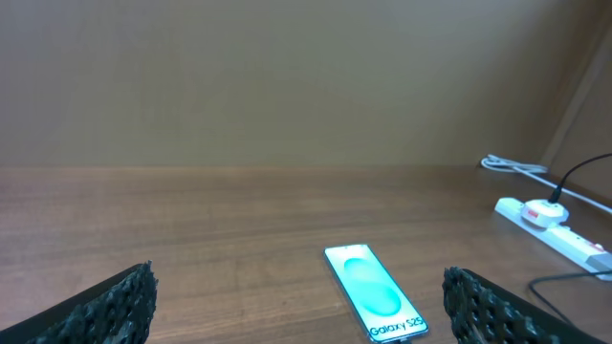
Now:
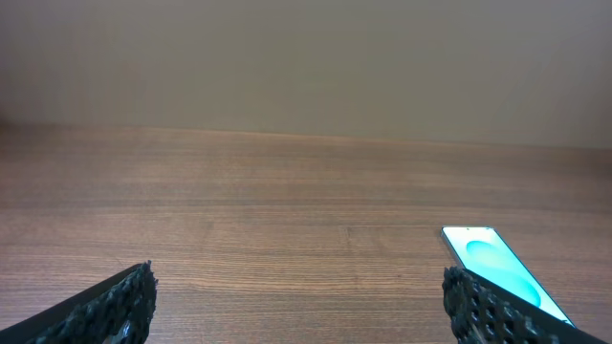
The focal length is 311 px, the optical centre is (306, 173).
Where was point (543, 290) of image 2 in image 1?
[403, 294]
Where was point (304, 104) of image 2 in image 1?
[192, 136]
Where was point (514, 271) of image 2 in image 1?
[382, 282]
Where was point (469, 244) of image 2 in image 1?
[346, 262]
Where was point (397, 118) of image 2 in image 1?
[285, 147]
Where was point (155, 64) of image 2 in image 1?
[3, 93]
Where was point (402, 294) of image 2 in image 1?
[286, 321]
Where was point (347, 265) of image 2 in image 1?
[234, 300]
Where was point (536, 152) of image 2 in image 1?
[403, 172]
